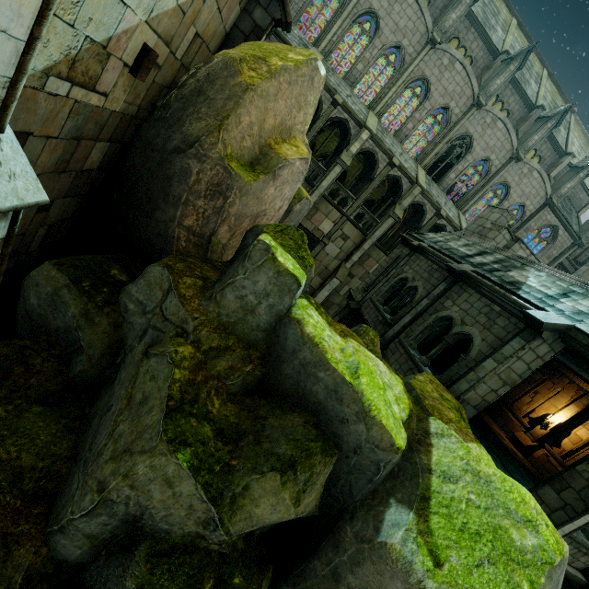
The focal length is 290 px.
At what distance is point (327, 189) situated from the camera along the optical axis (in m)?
22.8

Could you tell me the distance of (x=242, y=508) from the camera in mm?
2938

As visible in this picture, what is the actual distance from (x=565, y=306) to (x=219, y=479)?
977 centimetres

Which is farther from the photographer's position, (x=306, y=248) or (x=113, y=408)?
(x=306, y=248)

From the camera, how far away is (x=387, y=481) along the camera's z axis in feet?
12.8

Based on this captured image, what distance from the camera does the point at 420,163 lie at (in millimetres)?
25375

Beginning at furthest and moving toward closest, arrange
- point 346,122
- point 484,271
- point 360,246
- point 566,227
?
point 566,227, point 360,246, point 346,122, point 484,271

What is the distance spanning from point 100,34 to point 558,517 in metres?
12.6

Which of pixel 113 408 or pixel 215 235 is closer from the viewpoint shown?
pixel 113 408

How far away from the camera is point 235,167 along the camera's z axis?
16.1 ft

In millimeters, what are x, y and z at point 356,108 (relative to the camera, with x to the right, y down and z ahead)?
(4604, -13813, 21828)

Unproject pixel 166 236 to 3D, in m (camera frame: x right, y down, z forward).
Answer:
(-2.19, -1.00, 5.03)

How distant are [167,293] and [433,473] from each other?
431 centimetres

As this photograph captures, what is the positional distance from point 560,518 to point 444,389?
3.63 metres

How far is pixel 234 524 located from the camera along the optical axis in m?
2.89

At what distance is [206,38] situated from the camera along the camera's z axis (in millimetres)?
6340

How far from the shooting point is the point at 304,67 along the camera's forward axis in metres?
5.91

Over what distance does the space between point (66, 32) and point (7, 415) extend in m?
4.31

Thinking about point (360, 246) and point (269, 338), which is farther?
point (360, 246)

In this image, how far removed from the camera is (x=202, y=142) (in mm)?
4664

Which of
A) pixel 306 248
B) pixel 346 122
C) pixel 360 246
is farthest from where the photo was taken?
pixel 360 246

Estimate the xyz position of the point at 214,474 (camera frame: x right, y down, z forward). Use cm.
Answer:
(-81, 184, 301)

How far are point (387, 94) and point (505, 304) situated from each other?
69.7 ft
